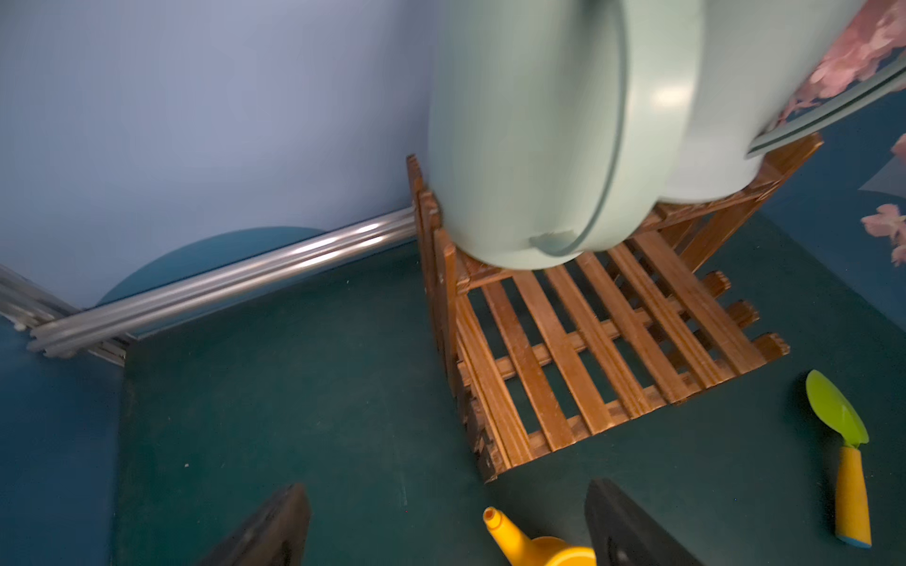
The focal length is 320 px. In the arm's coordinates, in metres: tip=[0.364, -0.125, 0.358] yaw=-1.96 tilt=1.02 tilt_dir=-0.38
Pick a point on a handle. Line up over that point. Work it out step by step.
Handle: at (662, 38)
Where the gripper would land: (453, 498)
Error right in the image ≈ 0.070 m
Error up in the image ≈ 0.114 m
Image right, in the arm's axes = (cos(yaw), sin(yaw)) = (cos(-1.96), sin(-1.96)) = (-0.379, -0.925)
Image up, in the arm's axes = (-sin(yaw), cos(yaw)) = (0.925, -0.379)
Move = error right × image right + error up × image up = 0.070 × (-0.379, -0.925) + 0.114 × (0.925, -0.379) = (0.079, -0.108) m
Target = tip + move = (0.364, -0.125) + (0.079, -0.108) = (0.443, -0.233) m
Length of the move = √(0.079² + (-0.108)²) = 0.134 m
Lined up before moving (within 0.02 m)? 0.134 ≥ 0.02, so no
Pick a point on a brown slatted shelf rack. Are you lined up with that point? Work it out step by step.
Brown slatted shelf rack: at (687, 340)
Where the gripper would land: (453, 498)
Error right in the image ≈ 0.241 m
Error up in the image ≈ 0.127 m
Image right, in the arm's axes = (cos(yaw), sin(yaw)) = (cos(-1.96), sin(-1.96)) = (-0.379, -0.925)
Image up, in the arm's axes = (-sin(yaw), cos(yaw)) = (0.925, -0.379)
Move = error right × image right + error up × image up = 0.241 × (-0.379, -0.925) + 0.127 × (0.925, -0.379) = (0.026, -0.271) m
Target = tip + move = (0.364, -0.125) + (0.026, -0.271) = (0.390, -0.396) m
Length of the move = √(0.026² + (-0.271)²) = 0.272 m
Lined up (within 0.02 m)? 0.272 ≥ 0.02, so no
